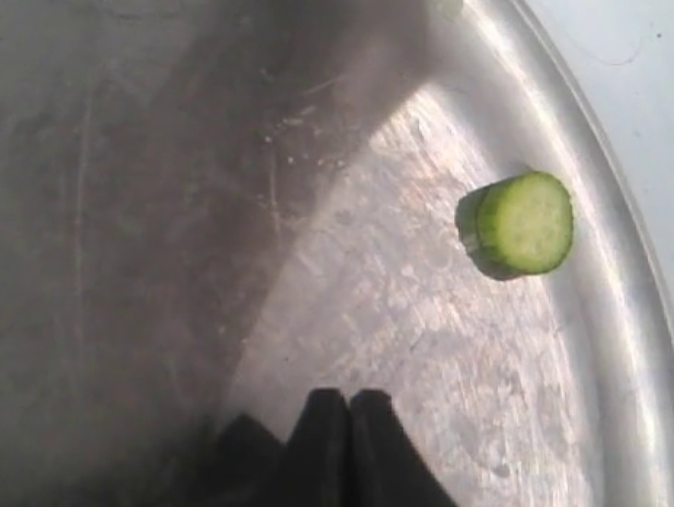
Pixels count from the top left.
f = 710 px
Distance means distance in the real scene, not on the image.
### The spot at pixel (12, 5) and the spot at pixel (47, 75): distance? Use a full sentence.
Measured in 3D, the distance from the spot at pixel (12, 5) to the spot at pixel (47, 75) is 1.0 cm.

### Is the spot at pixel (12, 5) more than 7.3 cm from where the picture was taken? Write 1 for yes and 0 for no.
1

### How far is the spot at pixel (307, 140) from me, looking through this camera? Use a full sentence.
The distance between the lens and the spot at pixel (307, 140) is 12.6 cm.

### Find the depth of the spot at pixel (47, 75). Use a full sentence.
In this image, the depth of the spot at pixel (47, 75) is roughly 10.1 cm.

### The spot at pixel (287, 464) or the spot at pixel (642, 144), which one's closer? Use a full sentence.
When the spot at pixel (642, 144) and the spot at pixel (287, 464) are compared by distance to the camera, the closer is the spot at pixel (287, 464).

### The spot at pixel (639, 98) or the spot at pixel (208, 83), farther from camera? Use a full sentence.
Between the spot at pixel (639, 98) and the spot at pixel (208, 83), the greater distance from the camera belongs to the spot at pixel (639, 98).

